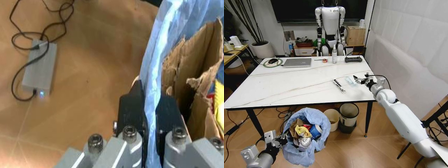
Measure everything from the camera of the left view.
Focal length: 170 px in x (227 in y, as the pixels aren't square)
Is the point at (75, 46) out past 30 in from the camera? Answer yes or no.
Yes
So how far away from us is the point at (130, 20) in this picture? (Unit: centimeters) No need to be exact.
Somewhere near 145 cm.
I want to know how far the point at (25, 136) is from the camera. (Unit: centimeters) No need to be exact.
88 cm or so.
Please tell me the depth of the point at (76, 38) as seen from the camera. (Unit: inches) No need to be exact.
Its depth is about 48 in.
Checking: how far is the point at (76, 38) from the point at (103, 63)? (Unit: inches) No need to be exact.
It comes to 9 in.
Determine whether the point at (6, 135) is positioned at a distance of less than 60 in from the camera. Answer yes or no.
Yes
